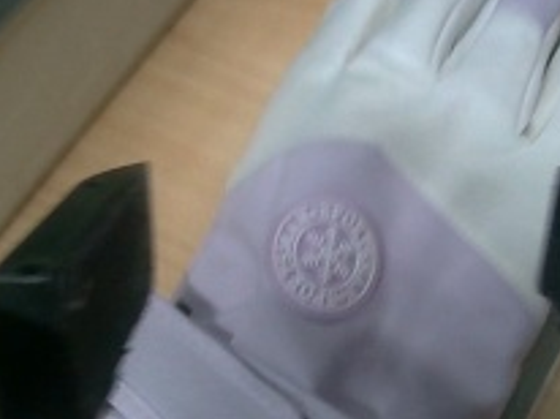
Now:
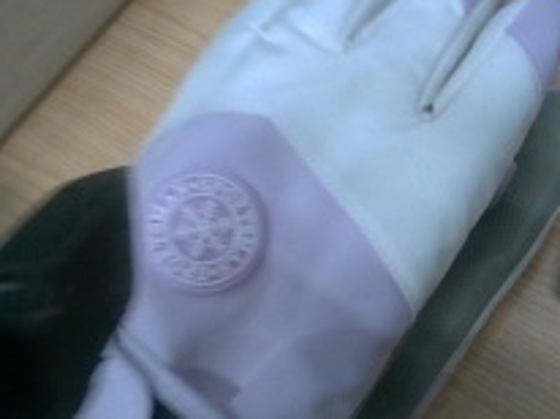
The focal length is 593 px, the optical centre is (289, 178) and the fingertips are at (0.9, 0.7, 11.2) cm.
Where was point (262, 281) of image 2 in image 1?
[383, 303]
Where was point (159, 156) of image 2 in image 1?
[264, 185]
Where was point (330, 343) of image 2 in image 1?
[460, 360]
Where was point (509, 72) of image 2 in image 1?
out of view
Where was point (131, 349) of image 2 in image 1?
[271, 376]
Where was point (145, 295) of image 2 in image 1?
[278, 323]
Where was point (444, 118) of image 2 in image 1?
[541, 140]
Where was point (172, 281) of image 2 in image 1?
[304, 309]
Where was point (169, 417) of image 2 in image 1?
out of view
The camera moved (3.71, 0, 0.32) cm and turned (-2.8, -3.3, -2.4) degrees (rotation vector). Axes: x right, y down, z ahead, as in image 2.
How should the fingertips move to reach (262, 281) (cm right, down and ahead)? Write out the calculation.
Same point in image 1: (383, 303)
Lens distortion: small
Without the rotation = (383, 303) rotated by (2.8, 3.3, 2.4) degrees = (413, 279)
Shift in x = 413 - 262 = 151 px
Pixels from centre = 413 - 289 = 124 px
Depth = (focal length * move right - pixels from centre * move ahead) / shift = (593 * 3.71 - 124 * 0.32) / 151 = (2200.03 - 39.68) / 151 = 2160.35 / 151 = 14.3 cm
Right of the camera = (x - centre x) * depth / focal length = (262 - 289) * 14.3 / 593 = -0.7 cm
Down from the camera = (y - centre y) * depth / focal length = (281 - 178) * 14.3 / 593 = 2.5 cm
Offset = (right, down, depth) - fingertips = (-0.7, 2.5, 14.3) - (0.9, 0.7, 11.2) = (-1.6, 1.8, 3.1) cm
Between the fingers? no
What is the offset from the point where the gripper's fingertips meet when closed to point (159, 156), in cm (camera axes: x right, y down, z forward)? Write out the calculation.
Same point in image 1: (264, 185)
Lens distortion: small
Without the rotation = (264, 185) rotated by (2.8, 3.3, 2.4) degrees = (298, 156)
Shift in x = 298 - 159 = 139 px
Pixels from centre = 298 - 289 = 9 px
Depth = (focal length * move right - pixels from centre * move ahead) / shift = (593 * 3.71 - 9 * 0.32) / 139 = (2200.03 - 2.88) / 139 = 2197.15 / 139 = 15.8 cm
Right of the camera = (x - centre x) * depth / focal length = (159 - 289) * 15.8 / 593 = -3.5 cm
Down from the camera = (y - centre y) * depth / focal length = (156 - 178) * 15.8 / 593 = -0.6 cm
Offset = (right, down, depth) - fingertips = (-3.5, -0.6, 15.8) - (0.9, 0.7, 11.2) = (-4.4, -1.3, 4.6) cm
Between the fingers? no
